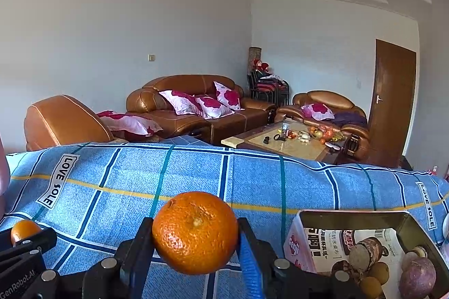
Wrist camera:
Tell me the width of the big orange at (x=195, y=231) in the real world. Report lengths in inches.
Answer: That'd be about 1.6 in.
